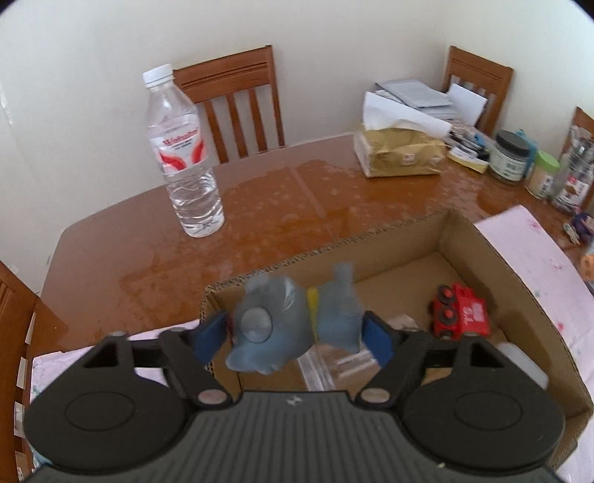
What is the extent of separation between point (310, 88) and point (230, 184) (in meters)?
0.83

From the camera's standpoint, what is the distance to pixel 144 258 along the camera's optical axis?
34.3cm

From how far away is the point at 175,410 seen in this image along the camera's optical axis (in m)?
0.05

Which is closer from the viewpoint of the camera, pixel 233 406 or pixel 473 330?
pixel 233 406

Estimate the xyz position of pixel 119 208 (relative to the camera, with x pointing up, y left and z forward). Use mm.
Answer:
(76, 320, 433)

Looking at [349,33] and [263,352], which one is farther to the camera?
[349,33]

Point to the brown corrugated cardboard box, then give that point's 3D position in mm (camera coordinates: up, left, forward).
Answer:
(479, 241), at (8, -173, 216)

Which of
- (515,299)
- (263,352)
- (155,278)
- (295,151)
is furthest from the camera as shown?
(295,151)

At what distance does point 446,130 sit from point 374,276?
242 mm

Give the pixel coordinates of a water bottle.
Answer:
[184,148]

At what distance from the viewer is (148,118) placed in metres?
0.24

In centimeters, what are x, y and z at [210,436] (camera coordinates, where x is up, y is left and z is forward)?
(-3.9, 1.7, 4.6)

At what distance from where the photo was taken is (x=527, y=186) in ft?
1.19

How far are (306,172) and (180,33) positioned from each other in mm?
819

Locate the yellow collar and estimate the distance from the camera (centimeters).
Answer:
(313, 304), 13.4 centimeters

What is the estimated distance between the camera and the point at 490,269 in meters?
0.21

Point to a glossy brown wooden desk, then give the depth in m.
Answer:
(282, 193), 0.401 m

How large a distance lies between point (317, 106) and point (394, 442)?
1.24 metres

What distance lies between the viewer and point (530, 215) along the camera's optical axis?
0.32m

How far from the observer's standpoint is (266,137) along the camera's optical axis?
1067mm

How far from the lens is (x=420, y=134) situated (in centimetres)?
36.5
